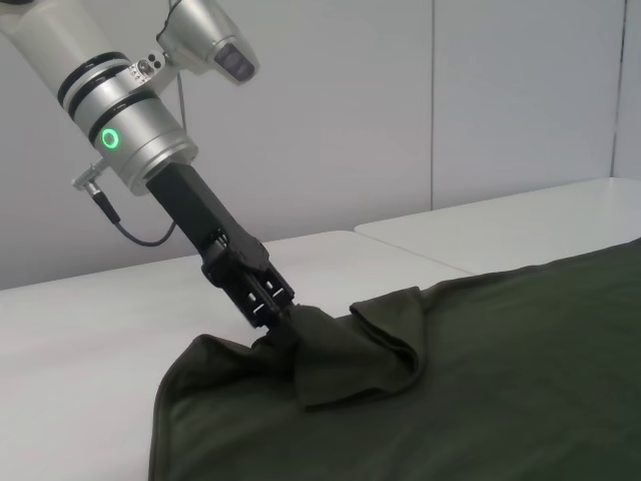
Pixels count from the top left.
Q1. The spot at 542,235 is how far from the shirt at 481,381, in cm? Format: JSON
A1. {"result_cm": 43.4}

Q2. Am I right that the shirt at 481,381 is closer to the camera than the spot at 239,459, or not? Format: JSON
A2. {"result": false}

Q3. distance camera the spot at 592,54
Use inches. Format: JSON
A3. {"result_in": 43.0}

